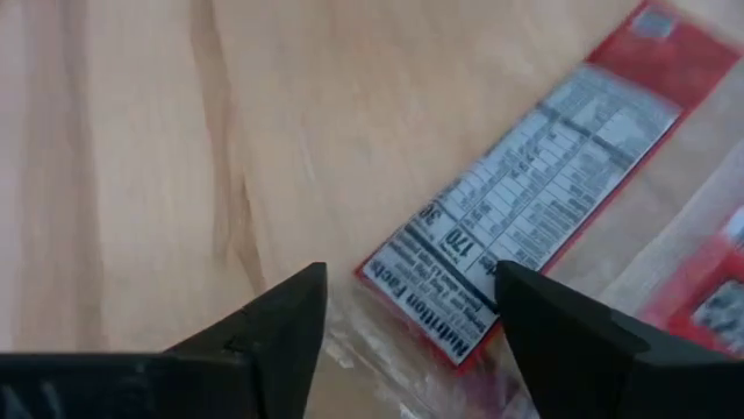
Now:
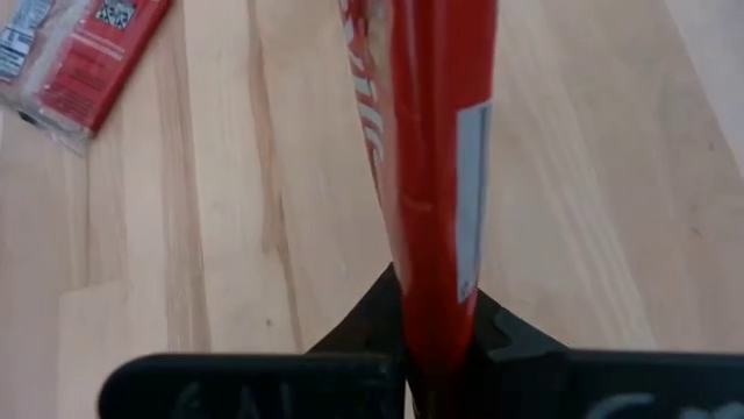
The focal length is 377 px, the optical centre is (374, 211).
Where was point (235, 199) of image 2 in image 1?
[166, 184]
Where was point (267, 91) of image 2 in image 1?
[221, 42]
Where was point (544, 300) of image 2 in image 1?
hidden
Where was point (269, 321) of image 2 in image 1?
hidden
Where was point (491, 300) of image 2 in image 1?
on the gripper
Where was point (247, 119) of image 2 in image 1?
[188, 75]
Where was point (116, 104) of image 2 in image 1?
out of view
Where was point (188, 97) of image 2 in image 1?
[89, 39]
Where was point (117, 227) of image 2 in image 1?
out of view
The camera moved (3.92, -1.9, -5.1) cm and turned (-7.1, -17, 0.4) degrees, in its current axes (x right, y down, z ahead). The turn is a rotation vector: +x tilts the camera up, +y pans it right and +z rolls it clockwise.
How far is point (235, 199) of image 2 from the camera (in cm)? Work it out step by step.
Same point in image 1: (166, 184)
Lens distortion: small
Corrected for the turn = (166, 184) rotated by (7.1, 17, -0.4) degrees = (292, 142)
Parallax in x = 292 − 235 = 57 px
Pixels from centre = 292 − 374 = -82 px
Depth = (focal length × move right − pixels from centre × move ahead) / parallax = (377 × 3.92 − (-82) × (-5.1)) / 57 = (1477.84 − 418.2) / 57 = 1059.64 / 57 = 18.6 cm
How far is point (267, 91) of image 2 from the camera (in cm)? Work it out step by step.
Same point in image 1: (221, 42)
Lens distortion: small
Corrected for the turn = (221, 42) rotated by (7.1, 17, -0.4) degrees = (334, -2)
Parallax in y = -2 − 91 = -93 px
Pixels from centre = -2 − 211 = -213 px
Depth = (focal length × move down − pixels from centre × move ahead) / parallax = (377 × (-1.9) − (-213) × (-5.1)) / (-93) = (-716.3 − 1086.3) / (-93) = -1802.6 / (-93) = 19.4 cm
